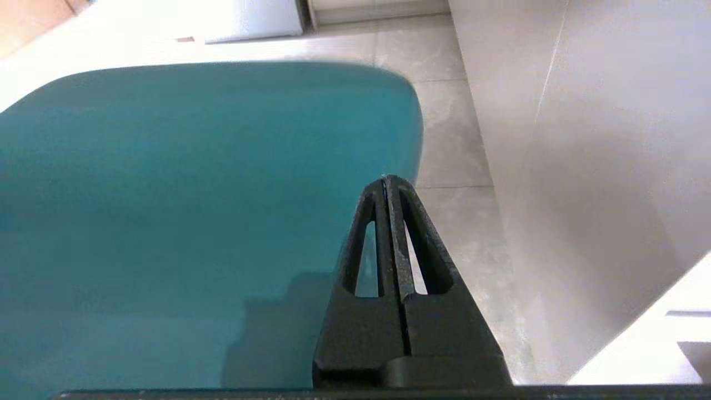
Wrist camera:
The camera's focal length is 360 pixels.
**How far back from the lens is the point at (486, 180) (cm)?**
It's roughly 105.4 cm from the lens.

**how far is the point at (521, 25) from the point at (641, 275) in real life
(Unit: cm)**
Roughly 51.0 cm.

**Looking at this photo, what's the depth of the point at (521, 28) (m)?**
The point at (521, 28) sits about 0.640 m away.

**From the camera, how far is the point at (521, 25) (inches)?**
Roughly 25.5 in from the viewpoint.

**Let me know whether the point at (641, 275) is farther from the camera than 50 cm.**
nope

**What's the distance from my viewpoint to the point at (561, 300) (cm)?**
48.8 cm from the camera.

